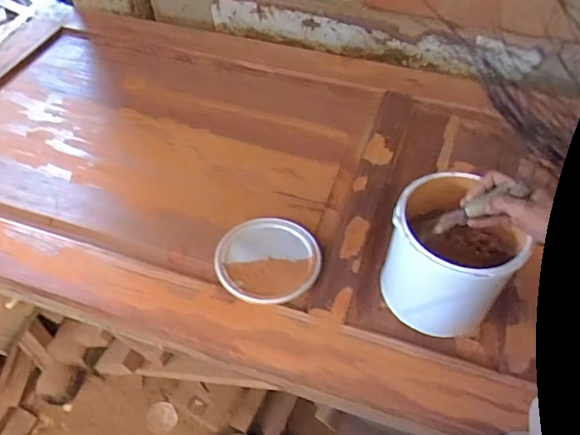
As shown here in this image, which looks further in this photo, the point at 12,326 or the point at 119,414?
the point at 119,414

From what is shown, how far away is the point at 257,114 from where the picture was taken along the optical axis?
3.681 feet

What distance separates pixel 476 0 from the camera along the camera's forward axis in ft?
4.026

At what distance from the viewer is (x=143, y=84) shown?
1.173 meters

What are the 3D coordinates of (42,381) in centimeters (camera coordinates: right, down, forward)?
(-63.1, 41.9, 123.5)

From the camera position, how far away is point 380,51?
4.531ft

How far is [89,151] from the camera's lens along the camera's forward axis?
1.041 metres

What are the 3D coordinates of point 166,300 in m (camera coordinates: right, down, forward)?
(-0.202, 0.135, 0.792)

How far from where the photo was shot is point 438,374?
0.722 meters

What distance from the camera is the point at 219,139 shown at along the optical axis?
106.7cm

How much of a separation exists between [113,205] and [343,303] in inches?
18.73

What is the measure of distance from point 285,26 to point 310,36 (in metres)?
0.079

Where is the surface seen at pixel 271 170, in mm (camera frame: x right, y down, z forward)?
(-38, -95, 979)

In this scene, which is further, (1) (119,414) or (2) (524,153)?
(1) (119,414)

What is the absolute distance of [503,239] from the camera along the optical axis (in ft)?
2.465

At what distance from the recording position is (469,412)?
69.4 centimetres

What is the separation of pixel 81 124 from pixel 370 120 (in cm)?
65.9

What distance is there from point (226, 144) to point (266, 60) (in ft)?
0.994

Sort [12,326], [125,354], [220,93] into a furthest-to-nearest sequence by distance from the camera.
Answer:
[125,354]
[220,93]
[12,326]

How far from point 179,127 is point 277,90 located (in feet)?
0.827

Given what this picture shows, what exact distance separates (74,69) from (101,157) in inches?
14.19

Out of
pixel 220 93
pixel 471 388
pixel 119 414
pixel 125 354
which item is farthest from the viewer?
pixel 119 414

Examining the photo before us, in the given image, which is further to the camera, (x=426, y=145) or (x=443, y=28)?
(x=443, y=28)
